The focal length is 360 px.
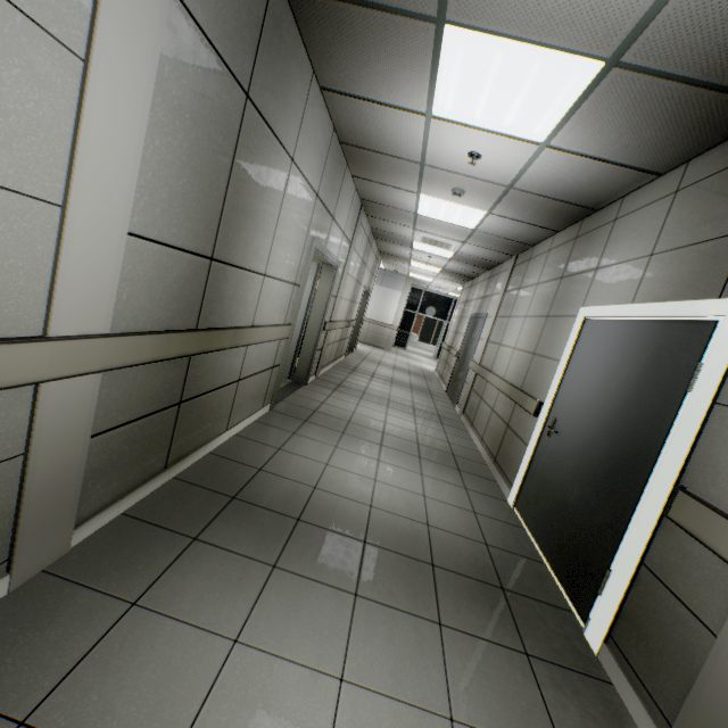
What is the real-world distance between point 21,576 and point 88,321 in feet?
3.80

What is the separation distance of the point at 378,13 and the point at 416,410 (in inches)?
223

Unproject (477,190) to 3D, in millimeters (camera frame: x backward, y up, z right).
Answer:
(-4383, 2089, 1363)

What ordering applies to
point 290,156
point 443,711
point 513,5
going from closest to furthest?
point 443,711 → point 513,5 → point 290,156

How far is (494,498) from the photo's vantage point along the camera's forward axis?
13.0ft

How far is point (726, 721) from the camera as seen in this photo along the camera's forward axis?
143 cm

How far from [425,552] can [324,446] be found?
66.1 inches

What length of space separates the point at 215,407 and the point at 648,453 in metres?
3.14

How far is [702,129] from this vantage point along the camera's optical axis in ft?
7.74

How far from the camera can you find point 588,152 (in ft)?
9.77

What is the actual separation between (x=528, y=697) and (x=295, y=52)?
417 cm

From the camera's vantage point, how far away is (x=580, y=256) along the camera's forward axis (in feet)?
13.5

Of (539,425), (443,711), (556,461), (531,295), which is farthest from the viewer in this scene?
(531,295)

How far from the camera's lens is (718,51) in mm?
1820

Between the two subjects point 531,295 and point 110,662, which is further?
point 531,295

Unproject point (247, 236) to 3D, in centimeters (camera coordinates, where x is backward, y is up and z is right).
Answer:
(-274, 96, -88)

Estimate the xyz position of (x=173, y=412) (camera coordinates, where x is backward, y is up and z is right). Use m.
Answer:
(-2.46, -0.33, -1.29)

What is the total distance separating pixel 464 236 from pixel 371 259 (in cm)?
389

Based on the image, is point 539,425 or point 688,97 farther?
point 539,425

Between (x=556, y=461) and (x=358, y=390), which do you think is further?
(x=358, y=390)

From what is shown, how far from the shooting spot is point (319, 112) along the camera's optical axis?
11.1 ft

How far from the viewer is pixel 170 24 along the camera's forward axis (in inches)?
60.3

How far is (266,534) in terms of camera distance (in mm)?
2379
